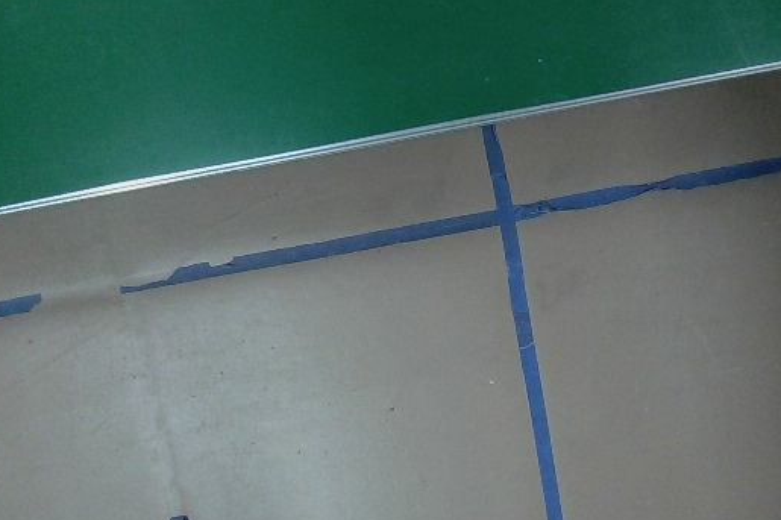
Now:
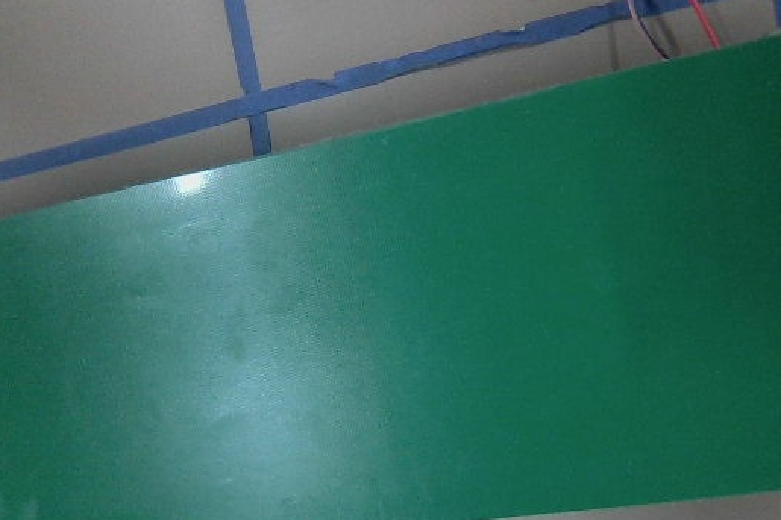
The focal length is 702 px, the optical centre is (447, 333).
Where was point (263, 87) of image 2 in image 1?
out of view
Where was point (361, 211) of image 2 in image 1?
out of view
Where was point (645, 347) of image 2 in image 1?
out of view
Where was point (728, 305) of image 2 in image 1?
out of view
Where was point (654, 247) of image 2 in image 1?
out of view
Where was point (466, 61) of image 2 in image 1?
out of view
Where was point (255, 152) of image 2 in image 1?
out of view
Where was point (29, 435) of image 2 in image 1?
[294, 30]
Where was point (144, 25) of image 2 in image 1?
out of view
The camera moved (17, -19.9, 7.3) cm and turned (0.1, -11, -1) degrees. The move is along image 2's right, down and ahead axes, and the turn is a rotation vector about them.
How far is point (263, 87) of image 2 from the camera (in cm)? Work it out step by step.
In image 1: out of view, so can't triangulate
Estimated depth: about 33.1 cm
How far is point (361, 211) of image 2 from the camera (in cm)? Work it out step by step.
In image 1: out of view, so can't triangulate
Estimated depth: about 25.8 cm
